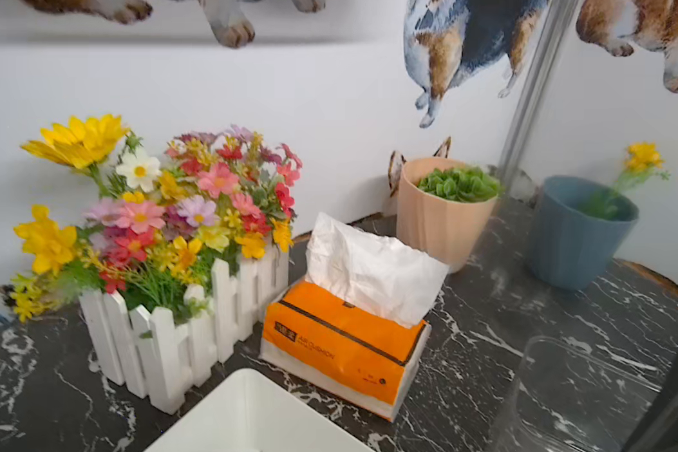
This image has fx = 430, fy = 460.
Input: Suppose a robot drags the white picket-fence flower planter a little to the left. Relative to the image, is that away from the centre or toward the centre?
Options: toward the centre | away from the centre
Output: away from the centre
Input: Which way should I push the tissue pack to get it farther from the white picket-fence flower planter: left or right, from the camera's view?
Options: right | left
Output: right
